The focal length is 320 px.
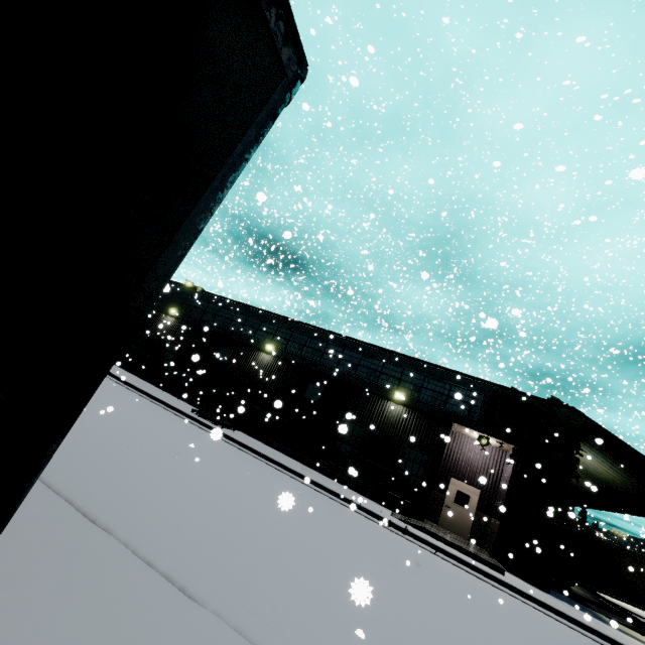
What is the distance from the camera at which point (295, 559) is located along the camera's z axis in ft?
18.6

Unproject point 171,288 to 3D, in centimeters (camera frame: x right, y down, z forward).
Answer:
(-1253, -281, 2683)

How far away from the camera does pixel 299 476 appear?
1412cm

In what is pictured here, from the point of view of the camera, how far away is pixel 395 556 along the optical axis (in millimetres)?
8961

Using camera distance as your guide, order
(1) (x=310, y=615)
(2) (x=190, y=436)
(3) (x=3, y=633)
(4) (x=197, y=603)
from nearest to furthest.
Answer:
(3) (x=3, y=633)
(4) (x=197, y=603)
(1) (x=310, y=615)
(2) (x=190, y=436)

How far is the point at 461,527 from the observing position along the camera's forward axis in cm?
1667

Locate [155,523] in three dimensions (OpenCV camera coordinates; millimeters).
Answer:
(-2402, 2896, 4645)

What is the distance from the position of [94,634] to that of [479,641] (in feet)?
22.4

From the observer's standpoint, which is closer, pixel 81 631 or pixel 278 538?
pixel 81 631

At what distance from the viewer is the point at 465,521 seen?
16734 mm

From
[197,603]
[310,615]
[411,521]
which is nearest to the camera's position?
[197,603]

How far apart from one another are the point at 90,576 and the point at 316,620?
289cm

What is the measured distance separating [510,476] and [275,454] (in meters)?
11.5

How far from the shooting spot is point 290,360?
68.9 feet

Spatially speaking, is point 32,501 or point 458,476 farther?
point 458,476

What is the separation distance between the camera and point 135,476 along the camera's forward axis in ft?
19.8

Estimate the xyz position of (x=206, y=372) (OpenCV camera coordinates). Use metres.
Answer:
(-8.07, 3.46, 22.36)

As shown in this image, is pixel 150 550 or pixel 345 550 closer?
pixel 150 550

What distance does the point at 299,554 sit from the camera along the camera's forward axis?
19.6ft

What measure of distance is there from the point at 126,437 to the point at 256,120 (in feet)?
29.4

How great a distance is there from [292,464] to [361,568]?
385 inches

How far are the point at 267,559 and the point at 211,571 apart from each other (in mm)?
1370

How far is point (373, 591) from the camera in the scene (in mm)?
5906
